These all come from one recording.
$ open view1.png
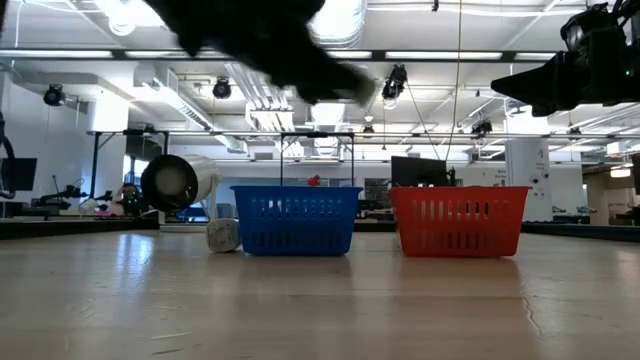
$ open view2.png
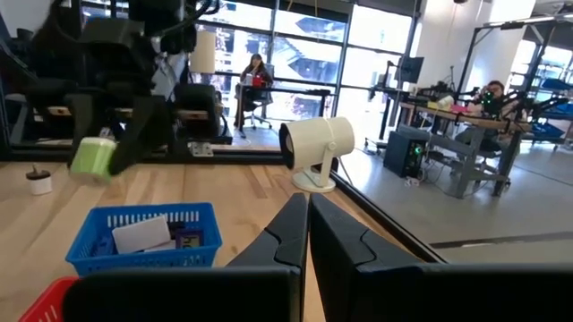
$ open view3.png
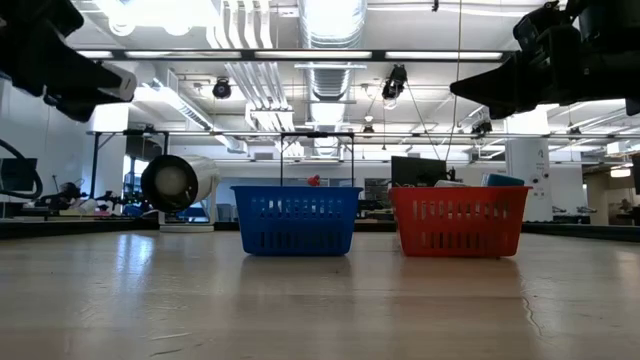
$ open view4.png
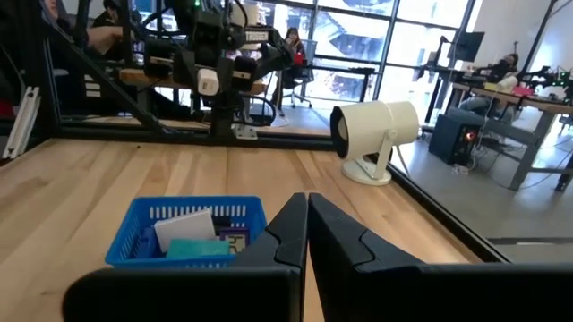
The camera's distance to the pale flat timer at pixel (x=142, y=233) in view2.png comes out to 37 cm.
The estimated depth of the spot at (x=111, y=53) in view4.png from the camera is 162 cm.
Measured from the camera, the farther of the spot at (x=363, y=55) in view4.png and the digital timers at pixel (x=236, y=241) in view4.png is the spot at (x=363, y=55) in view4.png.
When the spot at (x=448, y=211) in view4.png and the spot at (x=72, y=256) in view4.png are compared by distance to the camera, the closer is the spot at (x=72, y=256) in view4.png.
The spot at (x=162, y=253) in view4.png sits 33 cm from the camera.
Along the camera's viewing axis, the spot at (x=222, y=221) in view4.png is 36 cm out.
